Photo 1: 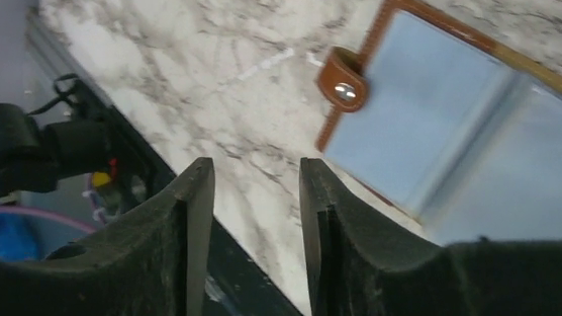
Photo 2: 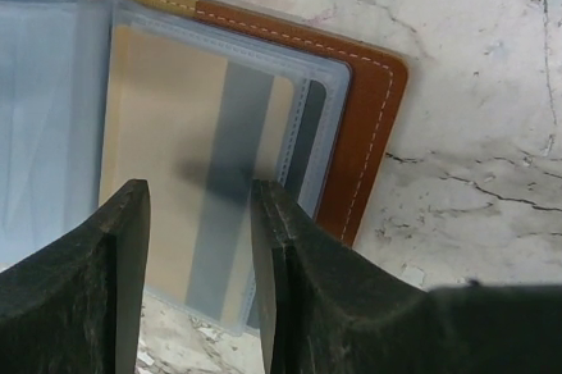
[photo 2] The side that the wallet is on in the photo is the left.
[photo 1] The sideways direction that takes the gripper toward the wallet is right.
